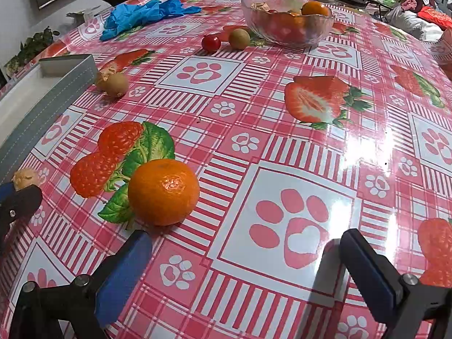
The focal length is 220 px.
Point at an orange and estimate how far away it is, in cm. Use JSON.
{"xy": [163, 191], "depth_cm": 9.8}
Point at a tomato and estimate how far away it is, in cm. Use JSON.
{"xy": [211, 43], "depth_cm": 22.5}
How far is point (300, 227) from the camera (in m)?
0.116
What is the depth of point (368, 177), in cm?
13.5
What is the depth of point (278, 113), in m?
0.171
